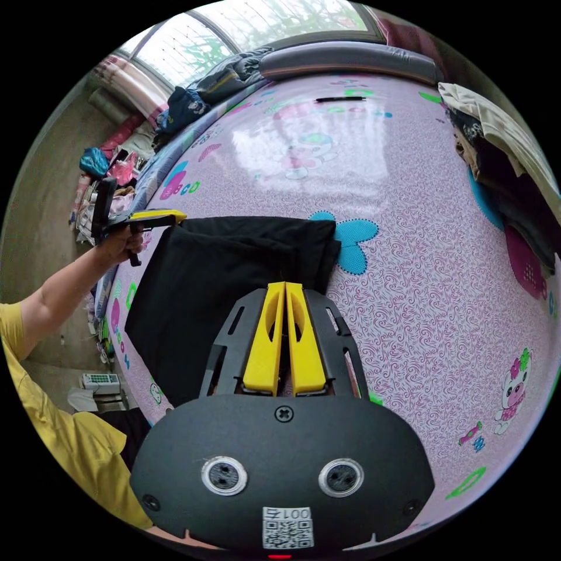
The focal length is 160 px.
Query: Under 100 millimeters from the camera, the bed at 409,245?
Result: No
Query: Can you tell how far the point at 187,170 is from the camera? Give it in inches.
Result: Looks like 16.4 inches.
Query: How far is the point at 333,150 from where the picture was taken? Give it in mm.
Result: Looks like 214 millimeters.
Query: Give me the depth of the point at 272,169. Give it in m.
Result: About 0.251 meters from the camera.
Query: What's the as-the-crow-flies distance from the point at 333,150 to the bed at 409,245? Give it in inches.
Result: Approximately 8.0 inches.
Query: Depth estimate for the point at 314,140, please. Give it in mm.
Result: It's roughly 235 millimeters from the lens.
